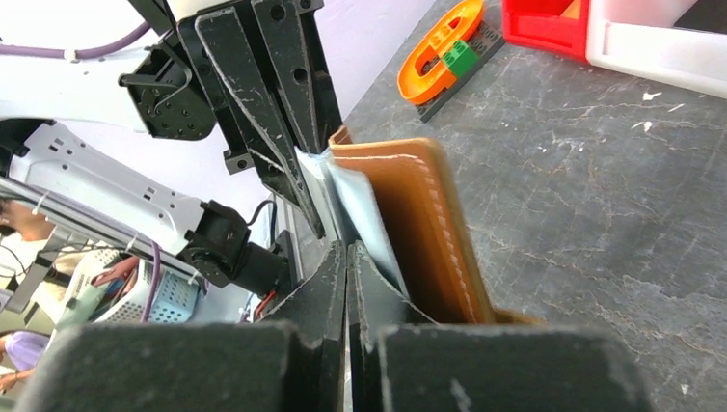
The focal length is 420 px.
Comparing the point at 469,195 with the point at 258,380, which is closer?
the point at 258,380

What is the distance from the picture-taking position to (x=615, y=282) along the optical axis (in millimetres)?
236

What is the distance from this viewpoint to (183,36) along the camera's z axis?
0.683 feet

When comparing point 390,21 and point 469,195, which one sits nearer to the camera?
point 469,195

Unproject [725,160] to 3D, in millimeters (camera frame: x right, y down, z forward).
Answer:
(192, -24, 224)

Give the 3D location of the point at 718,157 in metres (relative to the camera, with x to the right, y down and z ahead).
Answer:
(0.191, -0.026, 0.227)

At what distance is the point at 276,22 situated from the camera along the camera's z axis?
0.675 feet

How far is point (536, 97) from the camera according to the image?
0.369m

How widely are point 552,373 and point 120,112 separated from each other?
1.298 feet

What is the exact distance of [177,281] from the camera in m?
0.872

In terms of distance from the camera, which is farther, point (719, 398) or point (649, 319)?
point (649, 319)

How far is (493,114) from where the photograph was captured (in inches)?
15.94

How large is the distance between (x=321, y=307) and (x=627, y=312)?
20.5 centimetres

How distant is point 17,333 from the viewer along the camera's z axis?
227.5 centimetres

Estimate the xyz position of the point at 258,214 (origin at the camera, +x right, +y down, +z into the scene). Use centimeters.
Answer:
(-21.5, 1.8, 84.9)

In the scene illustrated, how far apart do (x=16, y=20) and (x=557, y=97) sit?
0.785 m

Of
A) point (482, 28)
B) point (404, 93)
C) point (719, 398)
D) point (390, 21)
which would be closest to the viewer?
point (719, 398)

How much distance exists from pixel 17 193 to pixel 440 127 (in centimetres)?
76.9

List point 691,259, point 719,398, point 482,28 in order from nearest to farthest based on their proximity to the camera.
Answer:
point 719,398 → point 691,259 → point 482,28

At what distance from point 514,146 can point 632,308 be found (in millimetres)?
173

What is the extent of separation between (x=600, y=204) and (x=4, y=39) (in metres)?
0.851

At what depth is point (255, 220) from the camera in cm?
84.7

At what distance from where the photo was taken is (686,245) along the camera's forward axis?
0.217m
